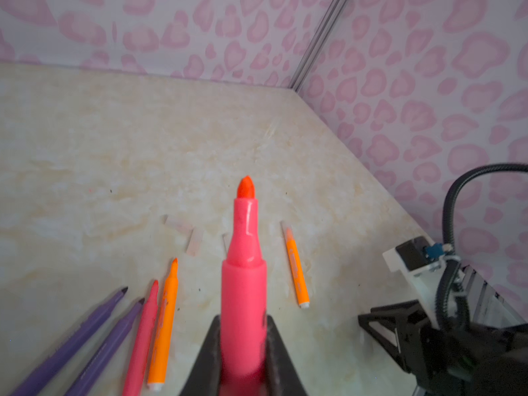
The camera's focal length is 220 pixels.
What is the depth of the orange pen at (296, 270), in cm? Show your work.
Physical size ~ 13.6 cm
Edges: (286, 222), (305, 308)
Size in pixels = sqrt((305 - 286)**2 + (308 - 222)**2) = 88 px
Depth = focal length * physical size / size in pixels = 220 * 13.6 / 88 = 34.0 cm
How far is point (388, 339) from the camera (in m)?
0.308
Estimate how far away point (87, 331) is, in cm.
20.9
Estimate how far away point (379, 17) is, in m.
0.618
